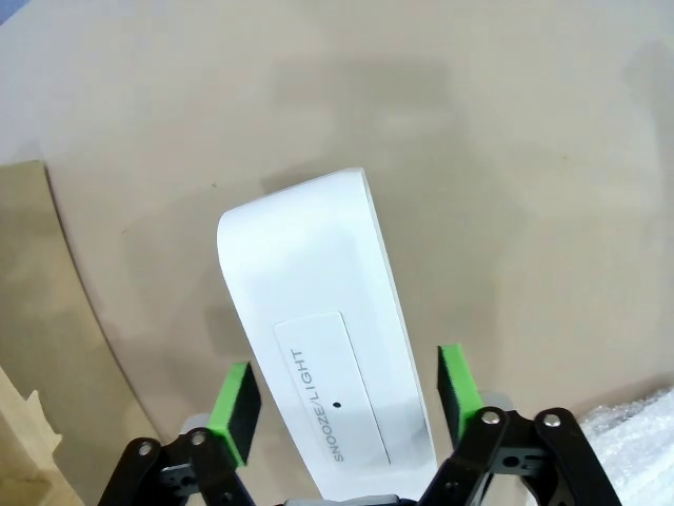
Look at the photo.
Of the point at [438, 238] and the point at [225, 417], the point at [225, 417] is higher.
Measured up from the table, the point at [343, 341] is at 73mm.
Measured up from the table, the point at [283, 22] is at 0mm.
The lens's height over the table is 173mm.
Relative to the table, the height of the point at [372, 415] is 73mm.
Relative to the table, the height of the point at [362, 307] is 72mm.
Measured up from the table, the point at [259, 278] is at 72mm.
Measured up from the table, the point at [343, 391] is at 73mm.
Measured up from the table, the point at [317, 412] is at 72mm.
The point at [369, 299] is 72mm above the table.
